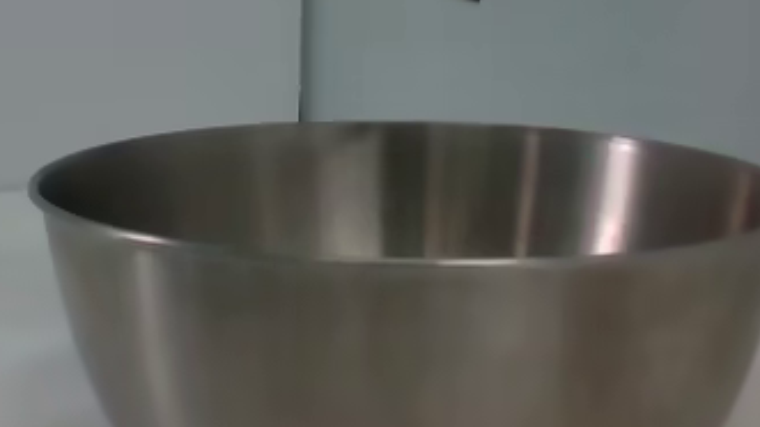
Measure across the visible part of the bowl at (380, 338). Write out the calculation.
Physical size ~ 17.8 cm
Edges: (76, 340), (758, 340)
Apparent size = 758 - 76 = 682 px
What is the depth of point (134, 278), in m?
0.345
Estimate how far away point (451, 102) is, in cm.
92.0
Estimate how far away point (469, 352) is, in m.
0.317
